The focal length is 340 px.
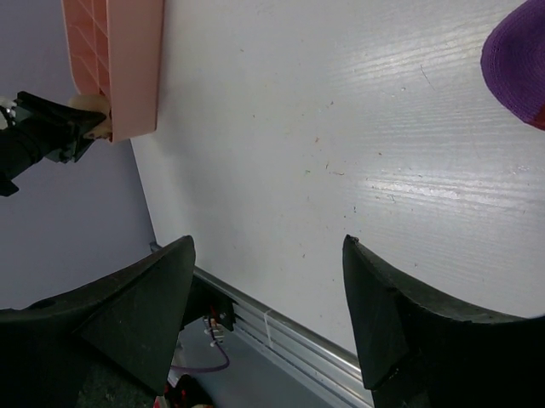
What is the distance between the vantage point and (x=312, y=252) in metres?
0.393

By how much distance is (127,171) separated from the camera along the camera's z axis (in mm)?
829

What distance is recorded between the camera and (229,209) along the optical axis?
51.9 cm

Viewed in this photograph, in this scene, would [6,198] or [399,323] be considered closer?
[399,323]

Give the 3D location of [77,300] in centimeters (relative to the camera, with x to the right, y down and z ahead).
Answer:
(-4.7, 2.3, 7.7)

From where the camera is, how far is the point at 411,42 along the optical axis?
0.240m

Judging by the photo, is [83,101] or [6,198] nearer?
[83,101]

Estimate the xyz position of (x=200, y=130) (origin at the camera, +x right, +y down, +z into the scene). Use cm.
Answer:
(-12.2, -11.2, 51.9)

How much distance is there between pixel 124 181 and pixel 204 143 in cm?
41.1

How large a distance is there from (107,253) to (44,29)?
513 mm

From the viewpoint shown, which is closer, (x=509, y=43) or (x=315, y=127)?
(x=509, y=43)

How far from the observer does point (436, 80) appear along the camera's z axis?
23.4 centimetres

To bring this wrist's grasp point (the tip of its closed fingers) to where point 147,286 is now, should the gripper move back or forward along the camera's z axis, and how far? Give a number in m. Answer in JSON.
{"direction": "back", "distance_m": 0.053}

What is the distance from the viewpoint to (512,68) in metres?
0.180

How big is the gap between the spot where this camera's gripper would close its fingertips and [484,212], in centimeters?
17.3

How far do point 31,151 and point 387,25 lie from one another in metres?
0.488

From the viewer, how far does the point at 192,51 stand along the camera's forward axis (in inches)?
18.53

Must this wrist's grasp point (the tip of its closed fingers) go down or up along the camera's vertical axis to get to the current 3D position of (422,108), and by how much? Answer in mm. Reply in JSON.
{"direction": "up", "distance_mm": 89}

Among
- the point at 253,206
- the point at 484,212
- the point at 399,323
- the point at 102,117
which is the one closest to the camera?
the point at 399,323

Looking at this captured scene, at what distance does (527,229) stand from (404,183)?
91mm

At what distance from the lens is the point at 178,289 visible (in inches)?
4.89

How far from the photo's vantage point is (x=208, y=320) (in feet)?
2.258

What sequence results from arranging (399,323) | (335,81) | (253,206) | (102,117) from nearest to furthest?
(399,323) → (335,81) → (253,206) → (102,117)

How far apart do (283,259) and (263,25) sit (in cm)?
27.9

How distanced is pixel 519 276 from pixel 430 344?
0.220 m

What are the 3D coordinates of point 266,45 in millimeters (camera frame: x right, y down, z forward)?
(-14, -168, 356)

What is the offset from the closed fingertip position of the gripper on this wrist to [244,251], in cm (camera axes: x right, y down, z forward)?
(-4.8, 5.8, 37.0)
